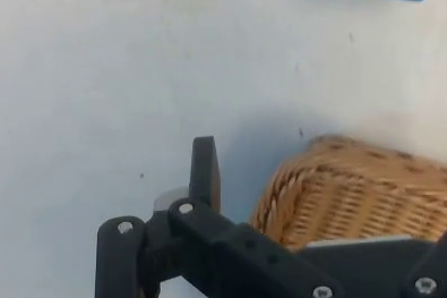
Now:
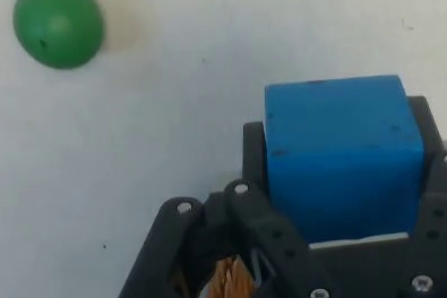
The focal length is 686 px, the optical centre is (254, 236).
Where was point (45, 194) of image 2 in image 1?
[91, 115]
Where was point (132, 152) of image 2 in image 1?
[182, 76]
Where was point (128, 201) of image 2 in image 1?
[172, 127]
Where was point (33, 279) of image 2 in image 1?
[69, 202]
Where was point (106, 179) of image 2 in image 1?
[153, 103]
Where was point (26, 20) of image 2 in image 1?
out of view
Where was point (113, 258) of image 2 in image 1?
[151, 186]
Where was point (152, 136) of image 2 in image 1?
[203, 61]
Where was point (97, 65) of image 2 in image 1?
out of view
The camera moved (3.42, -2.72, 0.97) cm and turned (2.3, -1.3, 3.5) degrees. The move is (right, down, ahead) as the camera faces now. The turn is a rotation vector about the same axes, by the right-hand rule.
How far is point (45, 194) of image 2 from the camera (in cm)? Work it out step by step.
Match in image 1: (91, 115)
Lens distortion: small
Corrected for the turn = (91, 115) rotated by (-2.3, 1.3, -3.5) degrees = (102, 153)
Parallax in x = 102 - 45 = 57 px
Pixels from centre = 102 - 254 = -152 px
Depth = (focal length · move right - pixels from centre · move ahead) / parallax = (686 · 3.42 - (-152) · 0.97) / 57 = (2346.12 - (-147.44)) / 57 = 2493.56 / 57 = 43.7 cm
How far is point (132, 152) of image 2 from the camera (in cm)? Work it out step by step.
Match in image 1: (182, 76)
Lens distortion: small
Corrected for the turn = (182, 76) rotated by (-2.3, 1.3, -3.5) degrees = (190, 109)
Parallax in x = 190 - 132 = 58 px
Pixels from centre = 190 - 254 = -64 px
Depth = (focal length · move right - pixels from centre · move ahead) / parallax = (686 · 3.42 - (-64) · 0.97) / 58 = (2346.12 - (-62.08)) / 58 = 2408.2 / 58 = 41.5 cm
